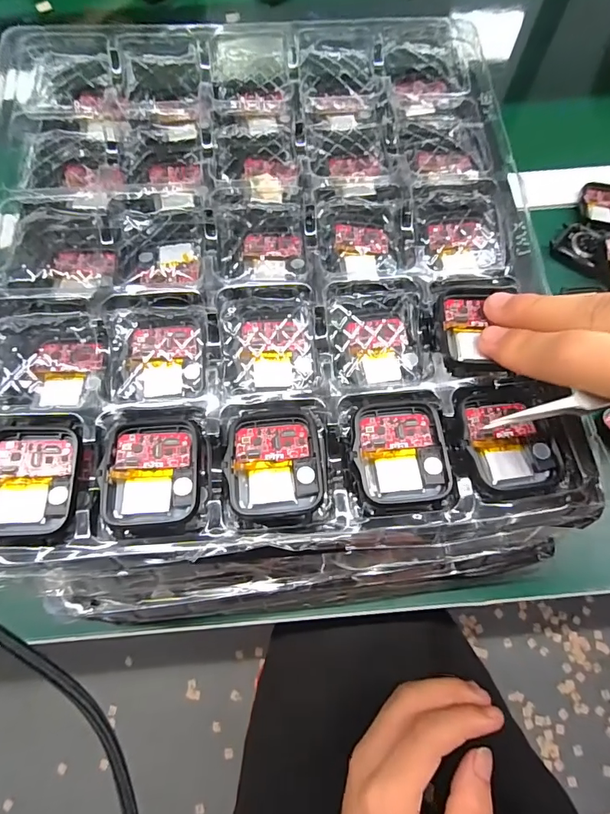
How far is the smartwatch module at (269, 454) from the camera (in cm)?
18.0
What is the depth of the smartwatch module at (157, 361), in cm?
20.0
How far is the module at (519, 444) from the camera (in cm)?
18.3
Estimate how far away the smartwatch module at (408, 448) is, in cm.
18.2
